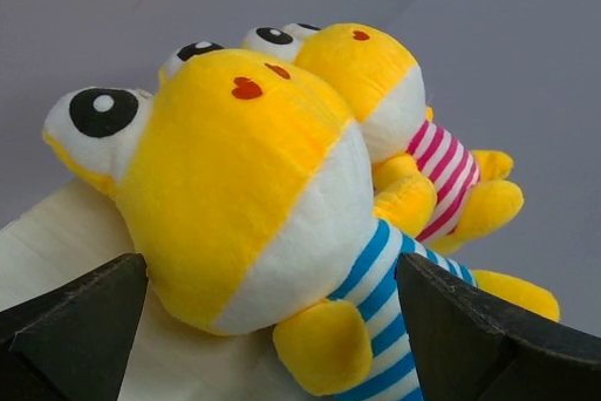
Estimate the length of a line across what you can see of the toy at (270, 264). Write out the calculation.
Real span ~ 8.1 cm
Endpoints: (208, 331), (368, 162)
Span in the image = sqrt((368 - 208)**2 + (331 - 162)**2) = 233 px
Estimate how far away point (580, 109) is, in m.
0.66
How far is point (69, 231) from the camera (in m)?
0.17
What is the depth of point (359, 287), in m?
0.16
